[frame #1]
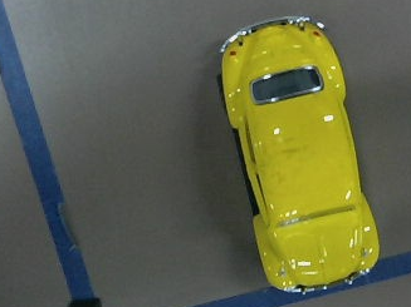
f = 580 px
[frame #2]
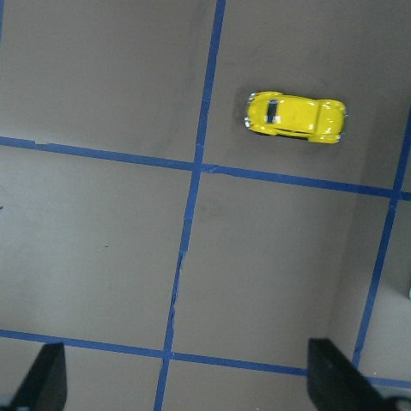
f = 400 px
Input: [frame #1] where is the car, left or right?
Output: right
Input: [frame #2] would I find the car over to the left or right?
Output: right
